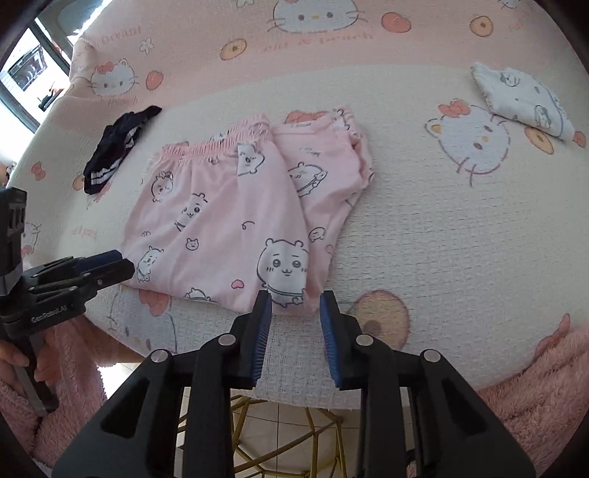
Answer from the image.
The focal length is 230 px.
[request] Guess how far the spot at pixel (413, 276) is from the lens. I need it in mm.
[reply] 151 mm.
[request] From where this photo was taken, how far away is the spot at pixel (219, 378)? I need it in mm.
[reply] 61 mm.
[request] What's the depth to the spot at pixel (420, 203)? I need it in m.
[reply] 0.171 m.
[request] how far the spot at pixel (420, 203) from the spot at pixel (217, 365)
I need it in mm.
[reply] 188 mm.
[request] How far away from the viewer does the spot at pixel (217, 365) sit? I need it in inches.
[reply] 2.6 in.
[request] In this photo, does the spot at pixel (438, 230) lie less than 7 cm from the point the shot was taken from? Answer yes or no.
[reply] No.
